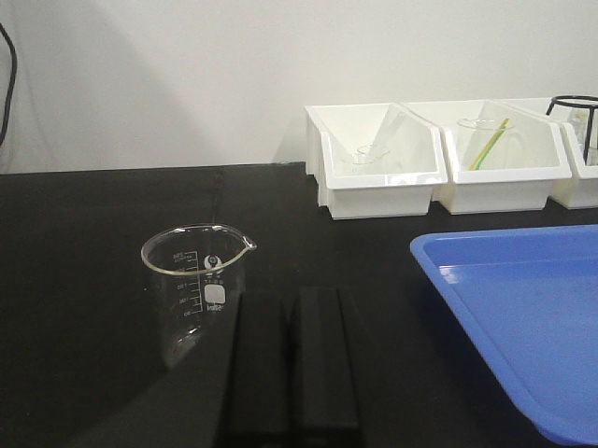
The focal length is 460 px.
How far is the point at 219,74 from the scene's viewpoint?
0.785 m

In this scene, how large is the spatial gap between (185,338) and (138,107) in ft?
1.832

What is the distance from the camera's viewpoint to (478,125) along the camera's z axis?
0.757 meters

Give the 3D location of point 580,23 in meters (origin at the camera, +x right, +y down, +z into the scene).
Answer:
(0.503, -0.315, 0.806)

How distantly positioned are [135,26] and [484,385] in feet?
2.309

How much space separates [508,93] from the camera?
84.3 centimetres

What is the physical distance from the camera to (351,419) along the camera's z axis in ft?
0.230

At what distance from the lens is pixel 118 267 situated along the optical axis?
19.97 inches

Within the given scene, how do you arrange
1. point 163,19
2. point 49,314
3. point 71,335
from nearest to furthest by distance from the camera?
point 71,335
point 49,314
point 163,19

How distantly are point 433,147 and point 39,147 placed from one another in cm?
65.4

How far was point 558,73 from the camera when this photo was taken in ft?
2.743

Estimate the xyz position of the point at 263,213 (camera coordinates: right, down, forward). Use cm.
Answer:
(-3.7, 1.2, 63.9)

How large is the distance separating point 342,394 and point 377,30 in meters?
0.788

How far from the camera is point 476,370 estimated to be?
0.357 m

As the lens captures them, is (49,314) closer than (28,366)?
No

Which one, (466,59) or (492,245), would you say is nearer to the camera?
(492,245)

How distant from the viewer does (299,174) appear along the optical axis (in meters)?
0.789

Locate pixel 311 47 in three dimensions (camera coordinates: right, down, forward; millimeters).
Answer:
(36, -267, 781)

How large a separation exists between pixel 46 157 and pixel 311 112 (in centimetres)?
47.4

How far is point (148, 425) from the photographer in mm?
64

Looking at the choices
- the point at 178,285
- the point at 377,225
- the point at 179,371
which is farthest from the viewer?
the point at 377,225

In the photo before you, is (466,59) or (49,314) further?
(466,59)
